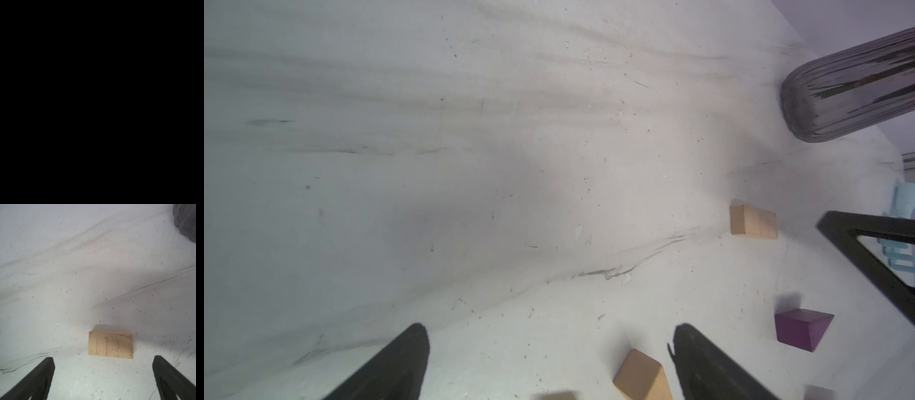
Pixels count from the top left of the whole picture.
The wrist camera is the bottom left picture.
the rectangular block at (110, 345) horizontal side vs hand: Right
axial distance tip to the rectangular block at (110, 345): 4 centimetres
